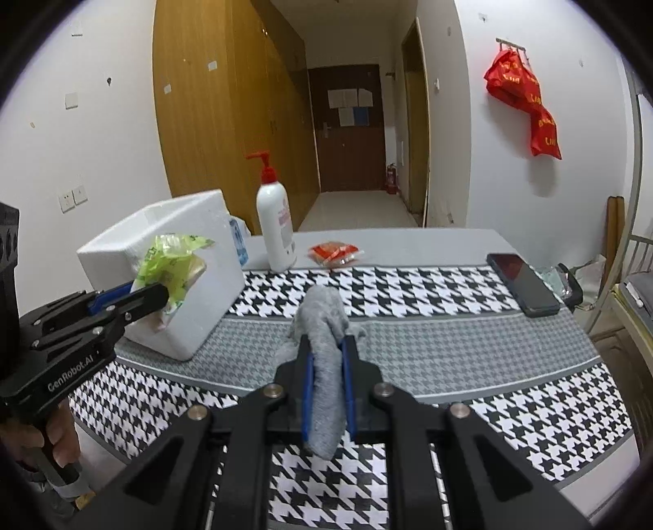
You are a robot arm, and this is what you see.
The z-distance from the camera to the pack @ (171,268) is 15.5 cm.
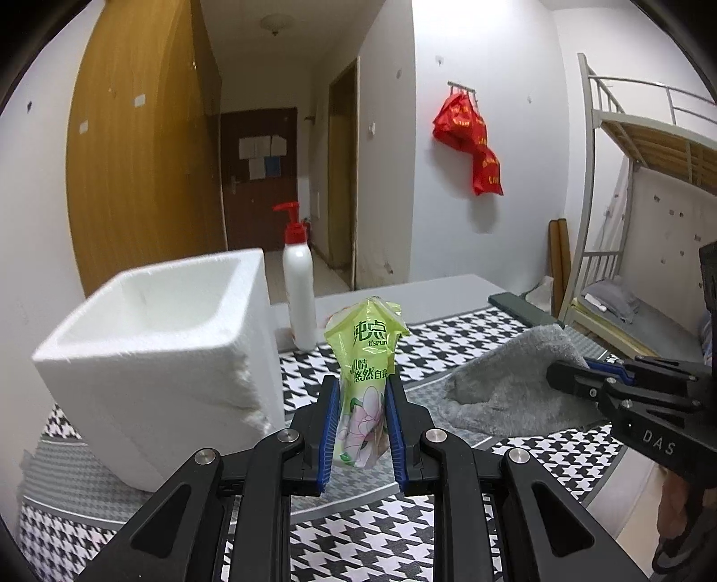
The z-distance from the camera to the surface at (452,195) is 137.4 cm.
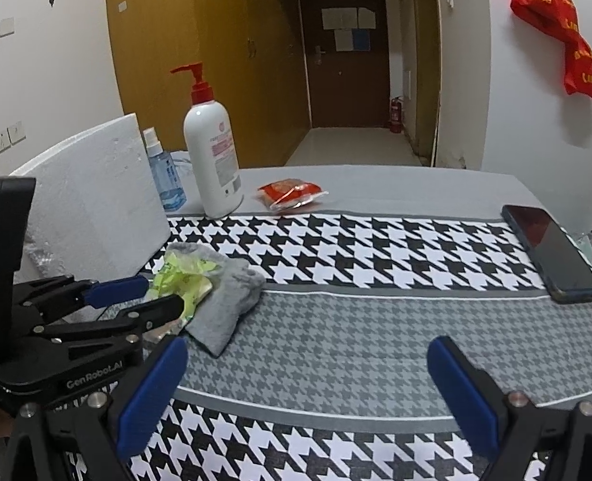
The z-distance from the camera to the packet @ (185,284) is 22.1 cm.
